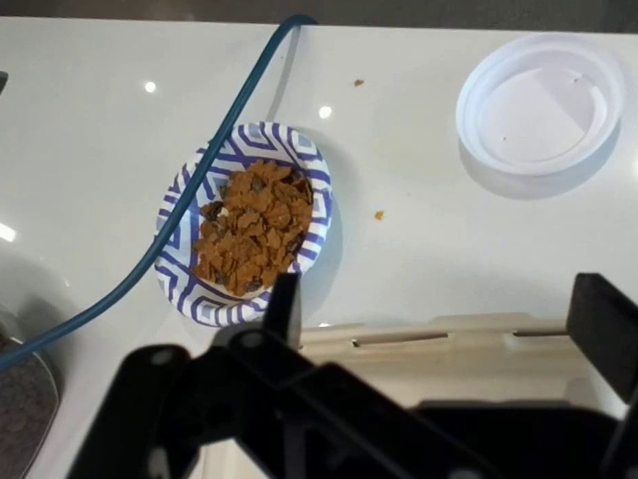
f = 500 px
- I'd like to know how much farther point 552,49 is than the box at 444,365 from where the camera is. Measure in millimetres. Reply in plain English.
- 67 mm.
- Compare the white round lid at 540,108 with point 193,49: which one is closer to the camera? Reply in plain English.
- The white round lid at 540,108 is nearer.
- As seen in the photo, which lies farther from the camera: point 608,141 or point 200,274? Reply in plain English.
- Point 200,274 is further.
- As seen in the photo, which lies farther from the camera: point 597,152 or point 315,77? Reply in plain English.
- Point 315,77, it's more distant.
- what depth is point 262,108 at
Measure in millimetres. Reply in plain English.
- Looks like 423 mm.
